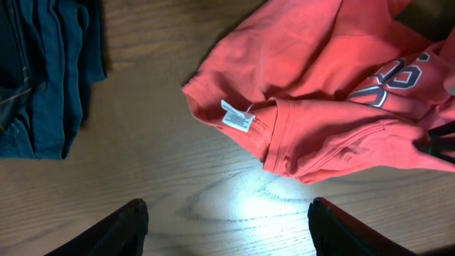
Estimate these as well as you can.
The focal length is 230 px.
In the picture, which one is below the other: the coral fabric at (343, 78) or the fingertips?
The fingertips appear below the coral fabric at (343, 78) in the picture.
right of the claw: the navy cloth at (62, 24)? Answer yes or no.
no
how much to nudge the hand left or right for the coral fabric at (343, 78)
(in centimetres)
That's 14.4cm right.
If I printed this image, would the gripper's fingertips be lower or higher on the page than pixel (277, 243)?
The gripper's fingertips are higher in the image.
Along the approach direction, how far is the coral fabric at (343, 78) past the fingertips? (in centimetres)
Approximately 21.5cm.
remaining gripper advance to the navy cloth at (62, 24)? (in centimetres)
Still 19.1cm.
